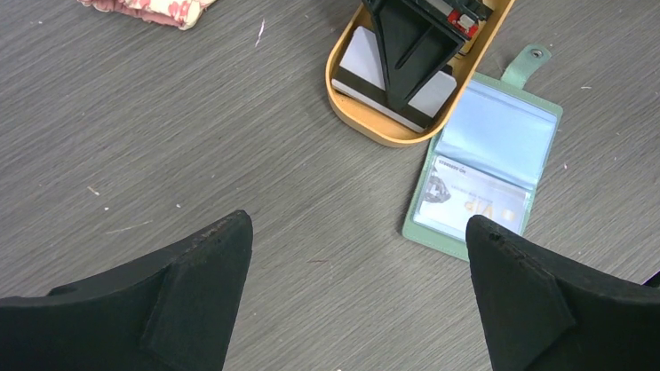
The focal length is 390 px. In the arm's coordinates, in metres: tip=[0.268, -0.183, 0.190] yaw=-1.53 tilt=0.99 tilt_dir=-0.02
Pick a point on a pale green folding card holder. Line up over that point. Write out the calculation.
Pale green folding card holder: at (498, 109)
Going straight down, the gripper lands at: (341, 218)
Offset right in the picture ≈ 0.135 m
Offset up in the picture ≈ 0.093 m
Picture right, in the arm's axes = (cos(yaw), sin(yaw)) = (cos(-1.53), sin(-1.53)) = (0.041, -0.999)
Picture up, in the arm's axes = (-sin(yaw), cos(yaw)) = (0.999, 0.041)
Move = offset right × picture right + offset up × picture up = 0.135 × (0.041, -0.999) + 0.093 × (0.999, 0.041) = (0.098, -0.131) m
New position = tip + move = (0.268, -0.183) + (0.098, -0.131) = (0.366, -0.314) m
Distance to move = √(0.098² + (-0.131)²) = 0.164 m
Lined up before the move (within 0.02 m)? 0.164 ≥ 0.02, so no
